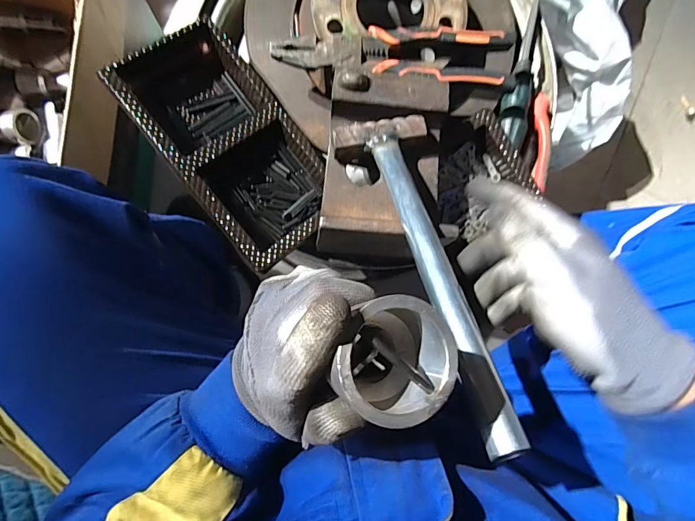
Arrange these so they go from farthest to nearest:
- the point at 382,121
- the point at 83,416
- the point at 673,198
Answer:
the point at 673,198
the point at 382,121
the point at 83,416

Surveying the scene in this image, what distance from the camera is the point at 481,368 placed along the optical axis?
0.735ft

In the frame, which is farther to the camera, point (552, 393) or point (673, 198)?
point (673, 198)

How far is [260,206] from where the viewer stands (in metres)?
0.412

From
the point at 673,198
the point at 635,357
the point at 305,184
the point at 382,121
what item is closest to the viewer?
the point at 635,357

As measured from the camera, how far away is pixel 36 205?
26.4 cm

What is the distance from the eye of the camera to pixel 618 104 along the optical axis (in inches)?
24.32

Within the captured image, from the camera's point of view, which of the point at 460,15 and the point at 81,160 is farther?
the point at 81,160

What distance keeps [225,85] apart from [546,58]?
342mm

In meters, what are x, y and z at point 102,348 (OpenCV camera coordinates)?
(-0.165, 0.060, 0.284)

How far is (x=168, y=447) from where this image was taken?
253 millimetres

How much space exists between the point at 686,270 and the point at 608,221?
15.6 cm

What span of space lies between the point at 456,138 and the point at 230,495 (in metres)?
0.370

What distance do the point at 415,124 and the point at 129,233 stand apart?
0.241 metres

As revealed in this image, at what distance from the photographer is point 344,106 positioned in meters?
0.359

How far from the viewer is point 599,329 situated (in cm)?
23.0

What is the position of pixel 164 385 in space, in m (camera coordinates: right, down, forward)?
(-0.134, 0.092, 0.310)

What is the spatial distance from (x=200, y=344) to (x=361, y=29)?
1.017 feet

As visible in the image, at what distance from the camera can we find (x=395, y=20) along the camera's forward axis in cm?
44.6

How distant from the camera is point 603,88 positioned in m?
0.615

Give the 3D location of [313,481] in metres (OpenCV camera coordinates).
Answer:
(-0.022, 0.141, 0.269)

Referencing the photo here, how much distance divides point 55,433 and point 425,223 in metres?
0.290
